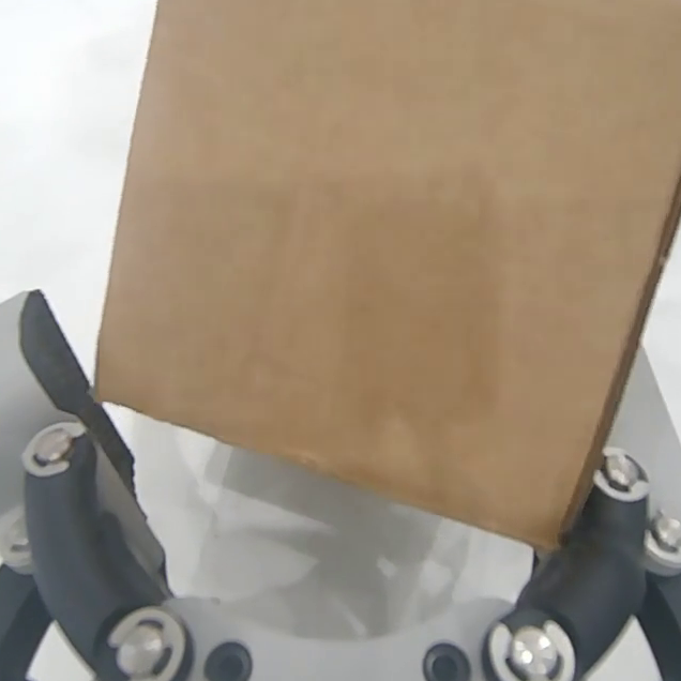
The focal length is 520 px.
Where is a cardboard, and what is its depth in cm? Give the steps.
Pixel: (402, 206)
Edges: (133, 138), (660, 266)
Size in pixels = sqrt((660 - 133)^2 + (266 - 138)^2) = 542 px
Actual size: about 8.6 cm
Depth = focal length * actual size / size in pixels = 520 * 8.6 / 542 = 8.3 cm
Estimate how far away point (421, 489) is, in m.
0.082
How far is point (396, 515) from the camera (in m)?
0.150
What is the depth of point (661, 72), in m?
0.068
